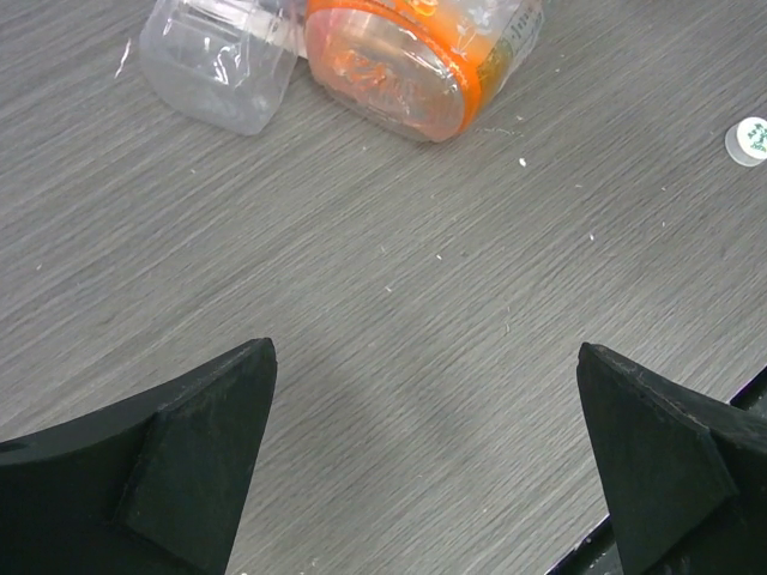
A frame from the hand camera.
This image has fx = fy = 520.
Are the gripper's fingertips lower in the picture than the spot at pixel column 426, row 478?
No.
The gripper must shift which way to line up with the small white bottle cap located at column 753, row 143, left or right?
Right.
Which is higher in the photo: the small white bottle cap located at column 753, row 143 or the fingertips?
The small white bottle cap located at column 753, row 143.
